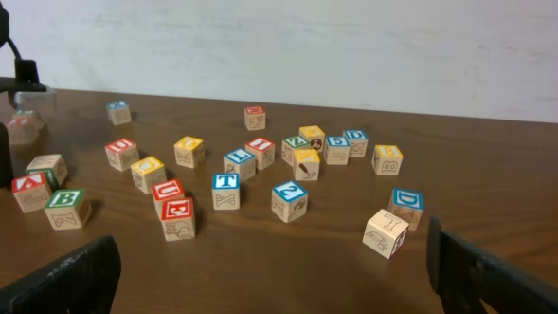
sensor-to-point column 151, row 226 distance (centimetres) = 32.8
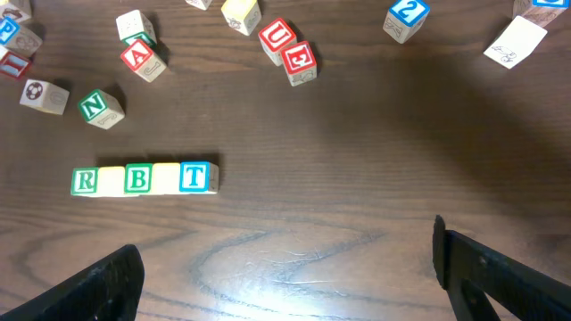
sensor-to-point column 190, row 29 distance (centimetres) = 34.8
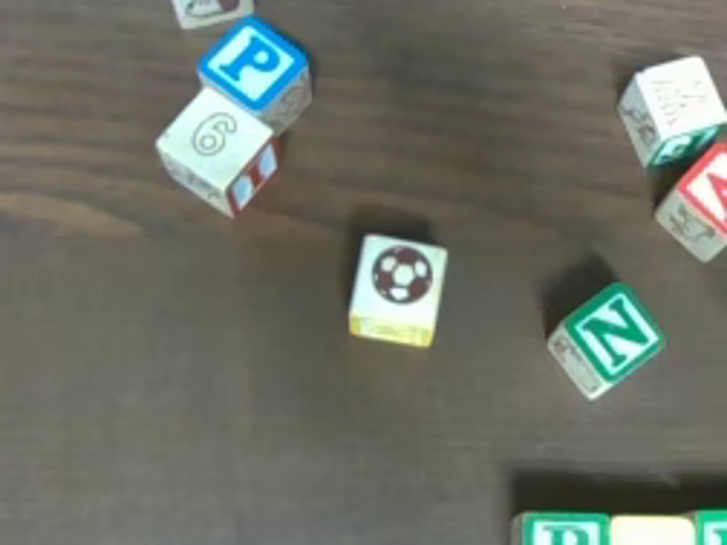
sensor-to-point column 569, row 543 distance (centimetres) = 30.4
